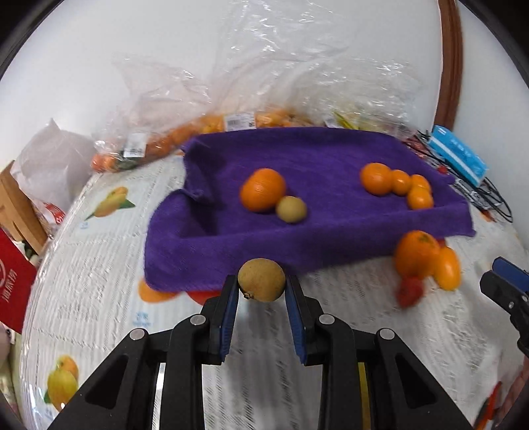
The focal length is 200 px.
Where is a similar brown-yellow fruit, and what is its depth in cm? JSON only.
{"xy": [291, 209], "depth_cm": 17.3}
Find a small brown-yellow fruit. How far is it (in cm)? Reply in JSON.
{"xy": [261, 279], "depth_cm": 11.0}
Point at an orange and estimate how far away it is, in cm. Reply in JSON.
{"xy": [263, 189], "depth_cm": 17.1}
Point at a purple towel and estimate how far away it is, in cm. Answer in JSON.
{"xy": [317, 159], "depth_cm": 27.3}
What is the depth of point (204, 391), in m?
0.09
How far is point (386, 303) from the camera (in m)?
0.13
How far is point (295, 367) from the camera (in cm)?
10.5
